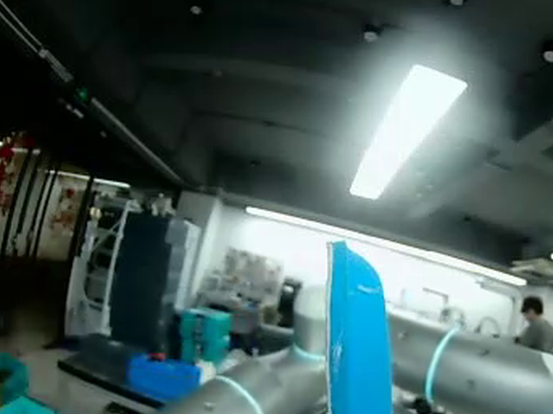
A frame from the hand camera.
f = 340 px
Query: How far is the surface at [250, 311] from me, looking through this camera (m)? Return JSON.
Result: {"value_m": 4.26}
Query: How far is the surface at [536, 113] from me, looking through this camera (m)? Return JSON.
Result: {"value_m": 1.85}
Query: How far is the surface at [278, 124] from me, looking through this camera (m)? Return JSON.
Result: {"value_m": 3.97}
Query: How far is the surface at [452, 269] from me, looking through this camera (m)? Return JSON.
Result: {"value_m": 4.51}
Query: How far is the surface at [274, 53] from me, looking through this camera (m)? Return JSON.
Result: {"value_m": 2.70}
